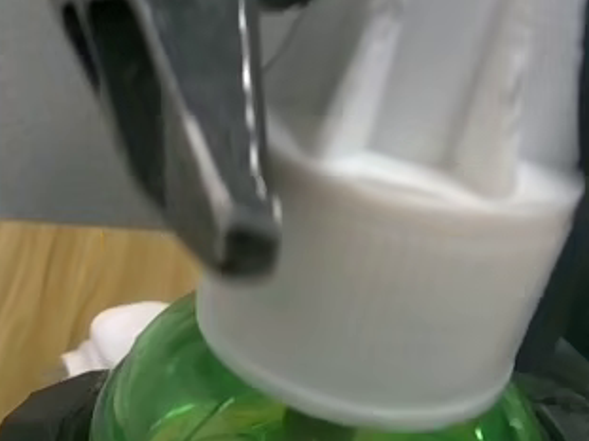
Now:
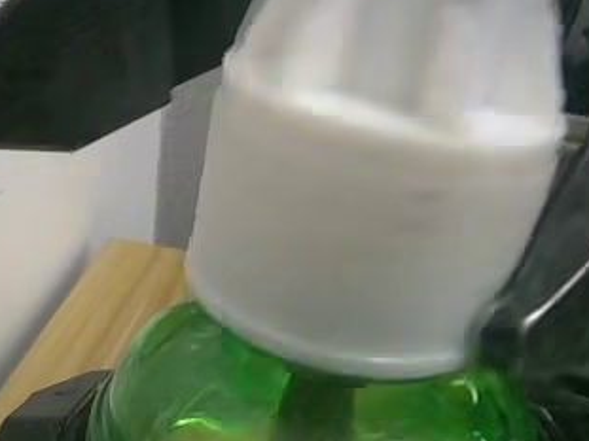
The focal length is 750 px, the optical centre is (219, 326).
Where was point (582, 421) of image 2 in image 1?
on the gripper
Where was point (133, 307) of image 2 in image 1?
out of view
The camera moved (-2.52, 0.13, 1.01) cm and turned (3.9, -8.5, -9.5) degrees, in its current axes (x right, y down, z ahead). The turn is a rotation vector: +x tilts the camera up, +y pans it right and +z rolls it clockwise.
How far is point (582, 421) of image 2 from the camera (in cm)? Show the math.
Match in image 1: it moves with the camera, so can't triangulate
Depth ≈ 7.3 cm
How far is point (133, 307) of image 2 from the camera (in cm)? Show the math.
Match in image 1: out of view, so can't triangulate
Depth ≈ 54.9 cm
